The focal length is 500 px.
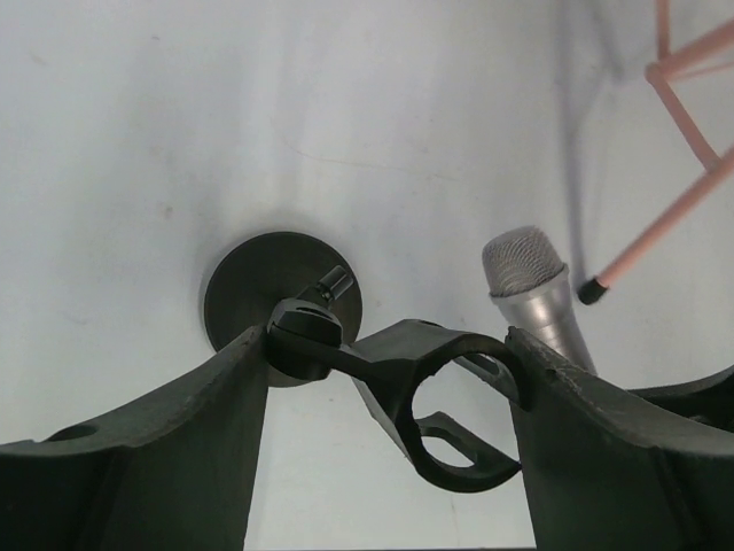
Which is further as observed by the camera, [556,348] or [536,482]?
[556,348]

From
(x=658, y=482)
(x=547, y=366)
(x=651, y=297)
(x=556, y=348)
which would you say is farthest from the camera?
(x=651, y=297)

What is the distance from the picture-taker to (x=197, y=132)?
37.4 centimetres

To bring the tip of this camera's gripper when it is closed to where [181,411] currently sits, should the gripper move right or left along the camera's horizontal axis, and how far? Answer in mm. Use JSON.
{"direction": "left", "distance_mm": 40}

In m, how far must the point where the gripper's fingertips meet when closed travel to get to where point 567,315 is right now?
0.173

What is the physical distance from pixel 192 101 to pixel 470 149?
22.9cm

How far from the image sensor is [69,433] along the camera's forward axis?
0.079 meters

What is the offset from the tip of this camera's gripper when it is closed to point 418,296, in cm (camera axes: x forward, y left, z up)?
(26.2, -3.5, 0.2)

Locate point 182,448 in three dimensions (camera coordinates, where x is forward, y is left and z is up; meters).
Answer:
(0.086, 0.031, -0.030)

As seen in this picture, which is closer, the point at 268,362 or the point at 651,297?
the point at 268,362

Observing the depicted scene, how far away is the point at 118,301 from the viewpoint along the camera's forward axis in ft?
1.167

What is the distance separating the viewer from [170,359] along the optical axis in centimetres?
36.3

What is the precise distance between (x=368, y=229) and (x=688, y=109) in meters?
0.376

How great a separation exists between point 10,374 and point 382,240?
0.896 ft

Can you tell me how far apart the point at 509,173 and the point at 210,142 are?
0.254 metres

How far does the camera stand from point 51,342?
34.5cm

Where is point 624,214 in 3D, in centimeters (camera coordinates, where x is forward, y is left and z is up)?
(46.9, -25.4, 6.1)

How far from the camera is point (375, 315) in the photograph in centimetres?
40.1

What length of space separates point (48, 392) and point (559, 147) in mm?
455

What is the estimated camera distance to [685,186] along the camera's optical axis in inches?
19.29

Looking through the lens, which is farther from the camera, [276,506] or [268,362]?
[276,506]

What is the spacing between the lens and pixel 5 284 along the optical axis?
34.0 cm

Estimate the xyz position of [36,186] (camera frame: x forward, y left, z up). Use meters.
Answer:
(0.346, 0.223, 0.060)

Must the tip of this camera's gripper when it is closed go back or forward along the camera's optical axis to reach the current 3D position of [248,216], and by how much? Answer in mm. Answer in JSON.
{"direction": "forward", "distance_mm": 231}

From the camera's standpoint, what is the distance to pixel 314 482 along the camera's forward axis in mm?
384

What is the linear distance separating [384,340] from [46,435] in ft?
0.997

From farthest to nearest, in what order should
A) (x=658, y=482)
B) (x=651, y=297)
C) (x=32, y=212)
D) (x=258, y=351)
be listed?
(x=651, y=297)
(x=32, y=212)
(x=258, y=351)
(x=658, y=482)
